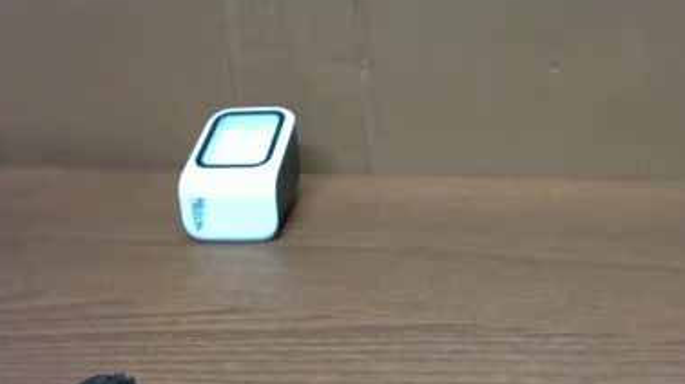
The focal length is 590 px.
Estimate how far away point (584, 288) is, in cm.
43.5
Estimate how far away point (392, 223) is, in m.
0.544
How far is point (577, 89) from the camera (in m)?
0.572
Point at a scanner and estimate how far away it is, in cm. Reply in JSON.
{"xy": [241, 176], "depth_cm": 50.9}
